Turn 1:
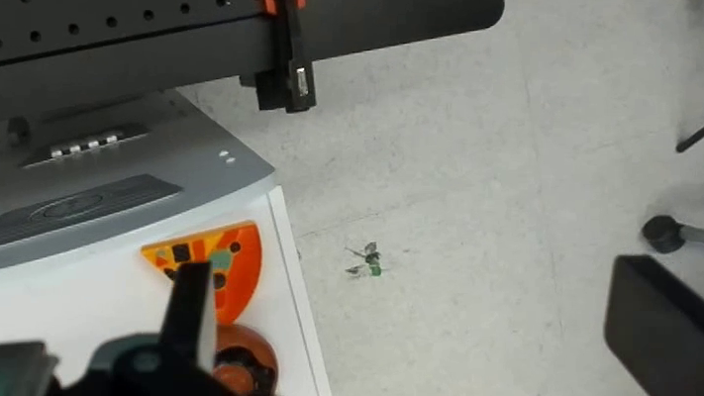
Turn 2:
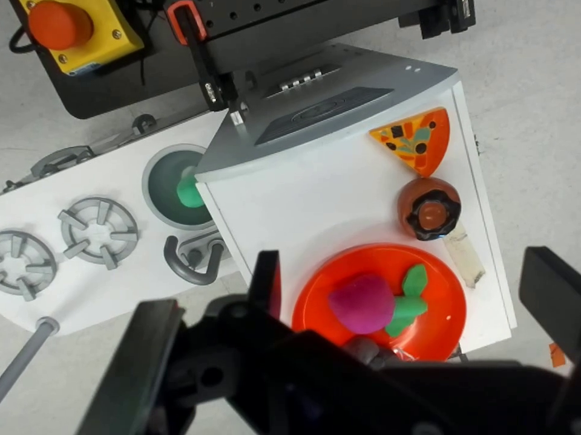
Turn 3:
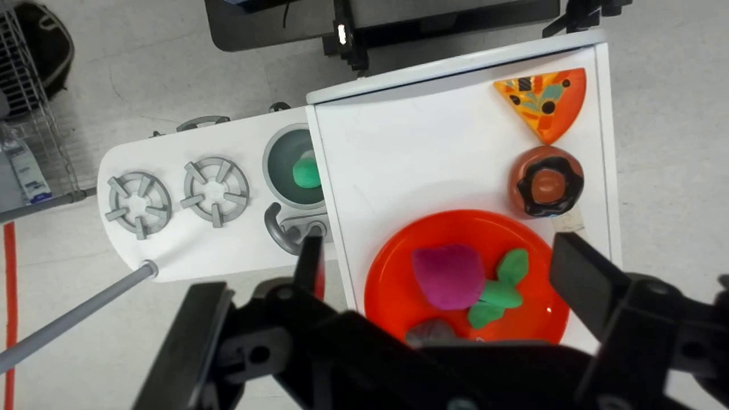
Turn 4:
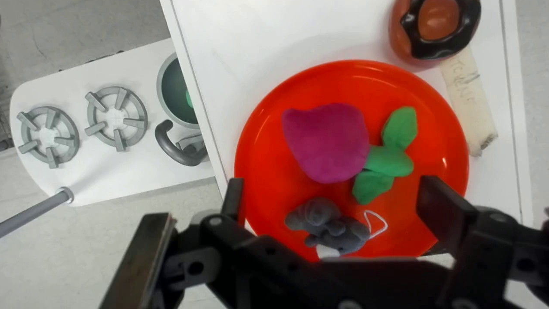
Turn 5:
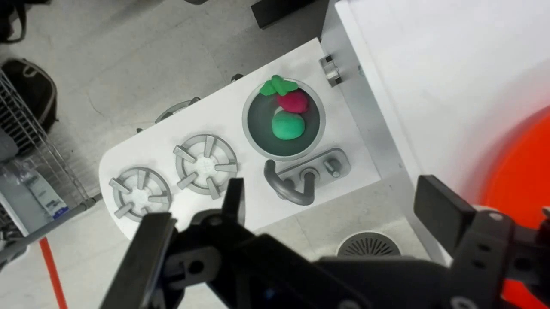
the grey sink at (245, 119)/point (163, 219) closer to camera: point (163, 219)
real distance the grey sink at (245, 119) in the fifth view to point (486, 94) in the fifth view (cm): 44.9
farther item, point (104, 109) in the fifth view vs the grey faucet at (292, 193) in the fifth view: point (104, 109) in the fifth view
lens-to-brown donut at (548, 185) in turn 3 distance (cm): 34.3
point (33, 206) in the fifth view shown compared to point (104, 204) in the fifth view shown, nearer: point (33, 206) in the fifth view shown
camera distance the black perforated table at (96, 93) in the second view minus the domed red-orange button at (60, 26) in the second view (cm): 11.4
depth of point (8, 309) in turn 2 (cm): 89.4
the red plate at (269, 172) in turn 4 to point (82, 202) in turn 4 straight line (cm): 65.6
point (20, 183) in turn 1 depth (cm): 57.9
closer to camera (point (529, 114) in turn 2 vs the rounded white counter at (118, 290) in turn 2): rounded white counter at (118, 290) in turn 2
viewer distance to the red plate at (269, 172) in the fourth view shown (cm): 27.7
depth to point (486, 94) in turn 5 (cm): 21.3
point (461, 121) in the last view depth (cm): 21.9
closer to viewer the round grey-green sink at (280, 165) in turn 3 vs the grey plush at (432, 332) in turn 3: grey plush
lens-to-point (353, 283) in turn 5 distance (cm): 8.2
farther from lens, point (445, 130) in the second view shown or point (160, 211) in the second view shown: point (160, 211) in the second view shown
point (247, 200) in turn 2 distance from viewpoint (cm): 42.1
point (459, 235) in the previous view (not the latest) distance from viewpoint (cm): 12.8
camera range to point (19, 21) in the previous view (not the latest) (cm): 110.2
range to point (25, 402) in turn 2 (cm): 154.4
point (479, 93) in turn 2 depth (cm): 114.8
